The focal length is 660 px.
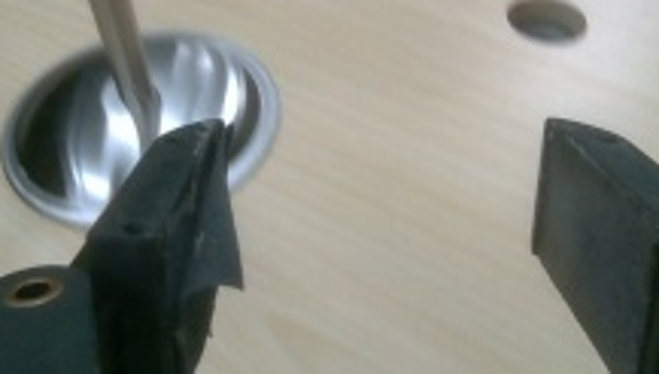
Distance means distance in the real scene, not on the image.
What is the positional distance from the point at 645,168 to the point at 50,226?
0.288 m

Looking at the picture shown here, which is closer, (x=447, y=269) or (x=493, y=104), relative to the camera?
(x=447, y=269)

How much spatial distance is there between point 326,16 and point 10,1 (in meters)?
0.209

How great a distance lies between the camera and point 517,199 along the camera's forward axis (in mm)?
321

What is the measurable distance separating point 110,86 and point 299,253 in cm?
15.0

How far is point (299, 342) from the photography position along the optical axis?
0.911 feet

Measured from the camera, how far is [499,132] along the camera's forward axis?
0.348 metres

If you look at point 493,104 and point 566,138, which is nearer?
point 566,138

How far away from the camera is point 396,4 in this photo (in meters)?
0.415

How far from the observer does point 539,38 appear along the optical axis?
0.414 metres

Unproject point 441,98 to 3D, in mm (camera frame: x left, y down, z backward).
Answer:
(-62, -49, -362)

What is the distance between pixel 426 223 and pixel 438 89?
91 millimetres

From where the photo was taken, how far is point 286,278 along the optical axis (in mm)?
295

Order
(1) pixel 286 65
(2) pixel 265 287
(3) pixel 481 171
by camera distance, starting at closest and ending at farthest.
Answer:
(2) pixel 265 287
(3) pixel 481 171
(1) pixel 286 65

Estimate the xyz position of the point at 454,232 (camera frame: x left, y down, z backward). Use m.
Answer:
(-0.058, 0.021, -0.309)

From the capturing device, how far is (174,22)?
0.403 meters

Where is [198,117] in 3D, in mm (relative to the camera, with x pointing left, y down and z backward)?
(69, -37, -347)

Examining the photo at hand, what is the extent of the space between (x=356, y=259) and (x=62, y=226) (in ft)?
0.459

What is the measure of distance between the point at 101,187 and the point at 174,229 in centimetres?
26.2

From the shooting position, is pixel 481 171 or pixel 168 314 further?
pixel 481 171

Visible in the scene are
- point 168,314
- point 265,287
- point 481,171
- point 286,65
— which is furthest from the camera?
point 286,65

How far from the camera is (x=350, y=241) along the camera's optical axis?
1.004ft

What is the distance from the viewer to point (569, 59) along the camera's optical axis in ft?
1.273
